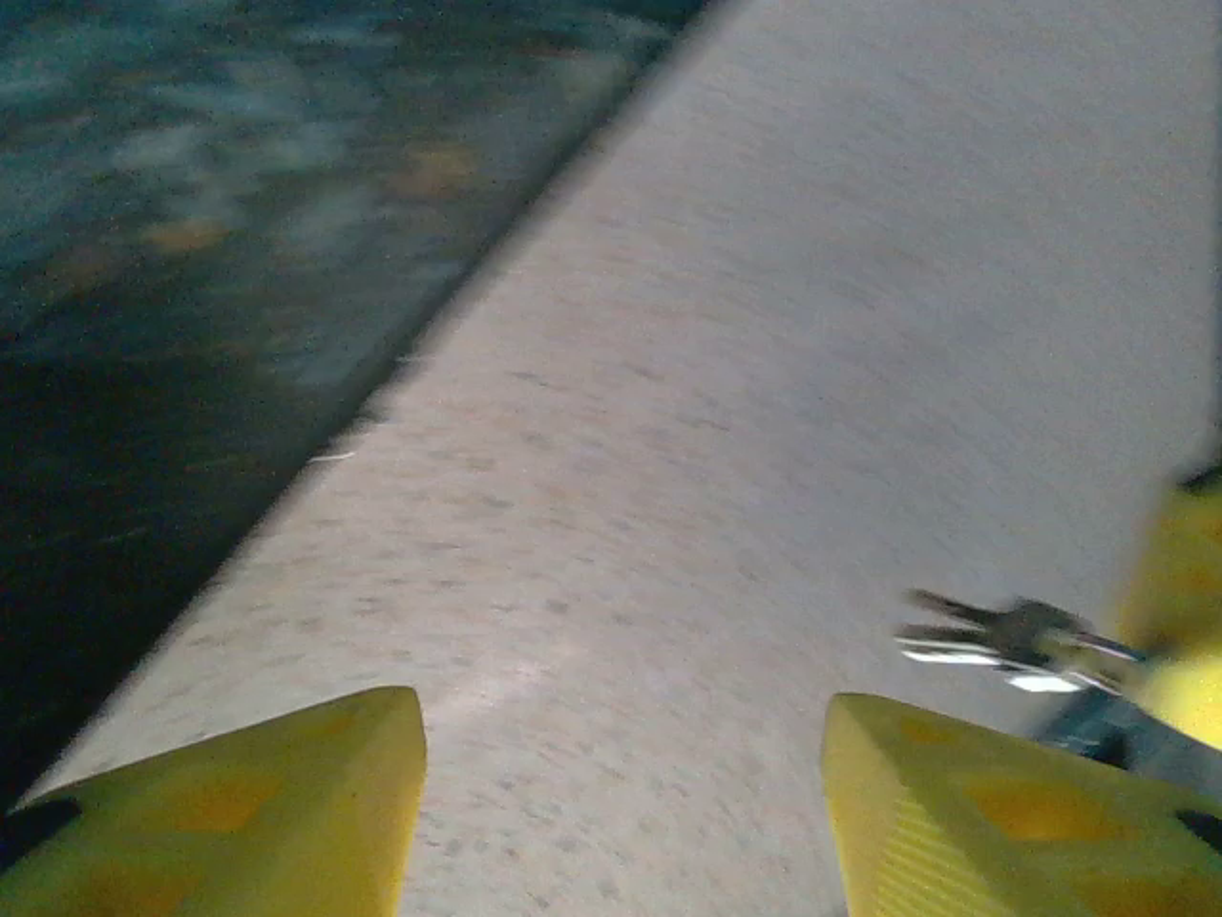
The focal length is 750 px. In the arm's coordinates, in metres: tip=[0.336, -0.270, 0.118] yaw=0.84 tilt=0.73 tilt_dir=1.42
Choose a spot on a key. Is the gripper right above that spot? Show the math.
Key: pixel (1003, 640)
Going straight down, the gripper lands at: (357, 564)
Gap right in the image: about 0.090 m
Gap up in the image: about -0.006 m
Image right, in the arm's axes = (cos(yaw), sin(yaw)) = (cos(0.84), sin(0.84)) = (0.667, 0.745)
Image up, in the arm's axes = (-sin(yaw), cos(yaw)) = (-0.745, 0.667)
Move = gap right * image right + gap up * image up = 0.090 * (0.667, 0.745) + (-0.006) * (-0.745, 0.667) = (0.065, 0.063) m
New position = tip + move = (0.336, -0.270) + (0.065, 0.063) = (0.401, -0.207) m
Distance to move = sqrt(0.065^2 + 0.063^2) = 0.091 m
Lined up (within 0.02 m)? 0.091 >= 0.02, so no
